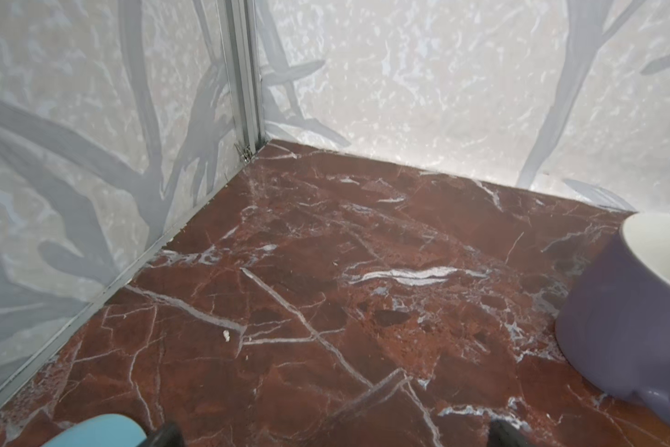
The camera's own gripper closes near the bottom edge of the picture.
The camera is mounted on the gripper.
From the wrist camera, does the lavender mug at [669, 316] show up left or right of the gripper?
right

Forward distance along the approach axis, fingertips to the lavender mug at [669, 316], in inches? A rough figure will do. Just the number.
3

